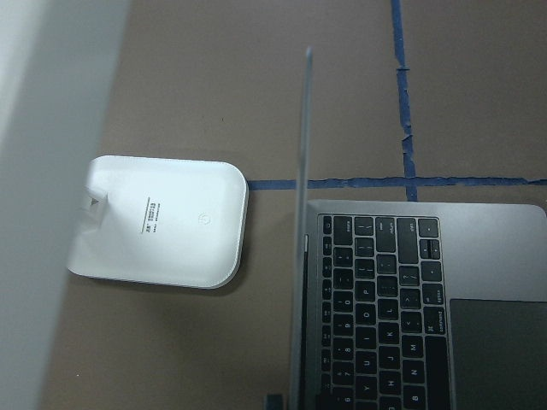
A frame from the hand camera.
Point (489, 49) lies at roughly 41 cm from the camera.
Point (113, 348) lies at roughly 37 cm from the camera.
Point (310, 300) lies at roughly 35 cm from the camera.
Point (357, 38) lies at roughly 43 cm from the camera.
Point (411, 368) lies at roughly 33 cm from the camera.
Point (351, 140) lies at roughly 40 cm from the camera.
